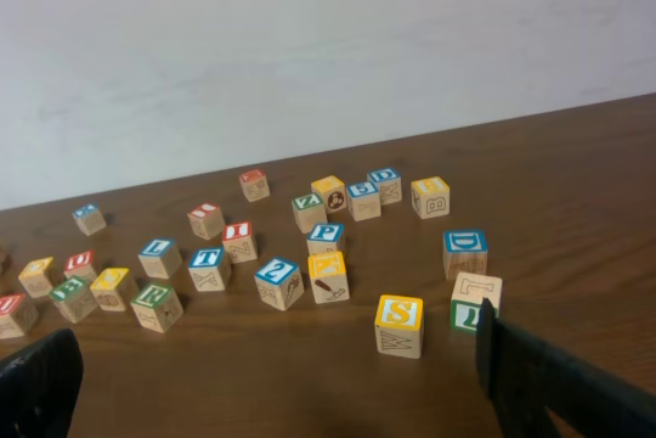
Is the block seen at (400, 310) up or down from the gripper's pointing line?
Down.
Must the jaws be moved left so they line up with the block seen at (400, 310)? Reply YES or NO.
NO.
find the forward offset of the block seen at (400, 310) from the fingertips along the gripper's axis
~0.154m.
